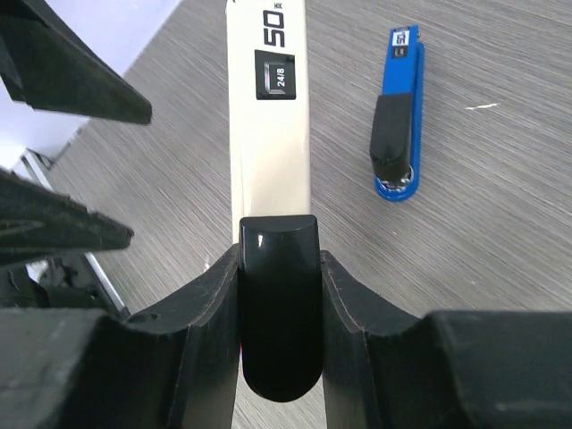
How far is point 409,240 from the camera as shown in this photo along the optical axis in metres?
0.286

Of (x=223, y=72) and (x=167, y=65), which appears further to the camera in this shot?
(x=167, y=65)

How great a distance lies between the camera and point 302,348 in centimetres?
11.3

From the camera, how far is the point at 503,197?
10.50 inches

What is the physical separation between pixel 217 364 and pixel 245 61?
96mm

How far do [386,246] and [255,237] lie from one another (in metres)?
0.203

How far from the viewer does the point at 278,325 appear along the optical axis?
0.372 ft

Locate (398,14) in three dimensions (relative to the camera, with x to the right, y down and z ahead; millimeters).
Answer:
(111, -199, 347)

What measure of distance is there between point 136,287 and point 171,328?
360mm

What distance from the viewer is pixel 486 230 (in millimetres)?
266

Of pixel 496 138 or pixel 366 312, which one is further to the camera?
pixel 496 138

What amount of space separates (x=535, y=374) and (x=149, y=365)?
47 millimetres

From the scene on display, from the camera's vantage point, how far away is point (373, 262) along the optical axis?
0.293 m

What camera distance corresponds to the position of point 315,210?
1.072 feet

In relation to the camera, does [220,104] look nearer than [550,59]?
No

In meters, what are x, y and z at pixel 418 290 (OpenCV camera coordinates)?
(0.103, 0.060, 0.273)

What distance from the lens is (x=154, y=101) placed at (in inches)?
18.10

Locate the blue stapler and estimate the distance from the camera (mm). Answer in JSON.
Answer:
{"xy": [398, 117], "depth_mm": 258}

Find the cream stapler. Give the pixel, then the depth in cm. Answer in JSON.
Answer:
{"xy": [268, 134], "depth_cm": 11.6}
